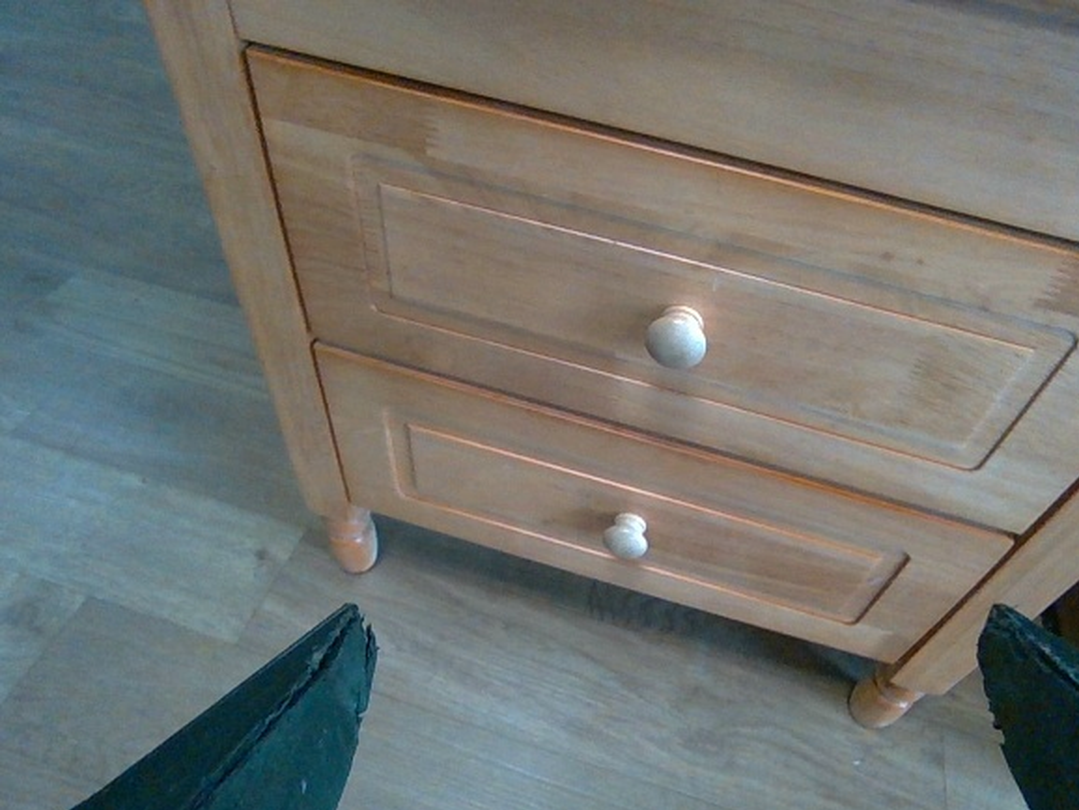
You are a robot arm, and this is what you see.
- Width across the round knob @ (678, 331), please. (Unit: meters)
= 0.023
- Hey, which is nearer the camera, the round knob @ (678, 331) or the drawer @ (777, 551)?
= round knob
